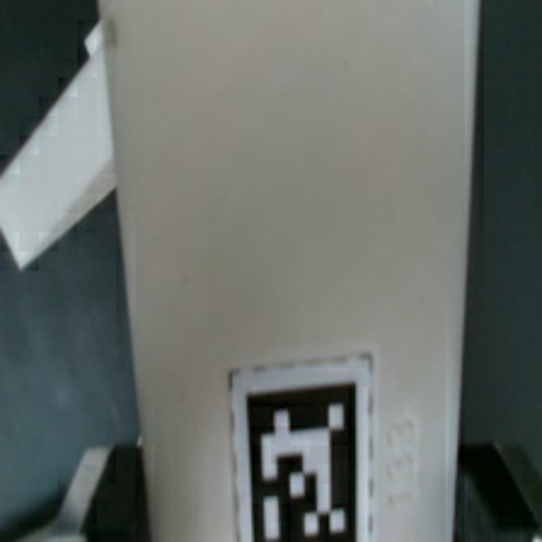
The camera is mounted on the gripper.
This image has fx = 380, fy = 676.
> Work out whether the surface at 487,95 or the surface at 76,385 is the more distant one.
the surface at 76,385
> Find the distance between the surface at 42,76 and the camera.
8.7 in
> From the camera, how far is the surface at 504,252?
9.2 in
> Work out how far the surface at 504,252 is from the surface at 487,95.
2.2 in
